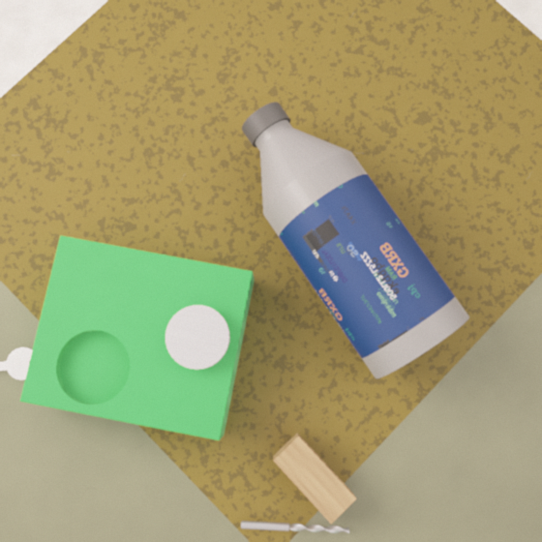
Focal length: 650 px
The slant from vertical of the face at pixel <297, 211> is 54 degrees.
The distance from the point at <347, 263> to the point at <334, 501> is 0.15 m.
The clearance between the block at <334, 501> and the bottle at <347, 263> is 0.06 m.
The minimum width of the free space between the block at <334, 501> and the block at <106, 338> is 0.04 m.
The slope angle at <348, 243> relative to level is 12 degrees.
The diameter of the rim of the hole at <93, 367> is 0.05 m.
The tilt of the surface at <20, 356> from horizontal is 0 degrees.
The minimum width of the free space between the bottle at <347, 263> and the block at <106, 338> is 0.03 m.
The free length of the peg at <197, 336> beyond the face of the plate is 0.01 m.
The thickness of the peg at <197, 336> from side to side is 0.04 m.
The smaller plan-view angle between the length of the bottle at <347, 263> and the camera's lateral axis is 56 degrees.
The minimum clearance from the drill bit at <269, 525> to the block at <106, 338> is 0.06 m.
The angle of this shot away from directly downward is 9 degrees.
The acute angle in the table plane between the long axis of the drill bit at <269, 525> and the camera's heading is 86 degrees.
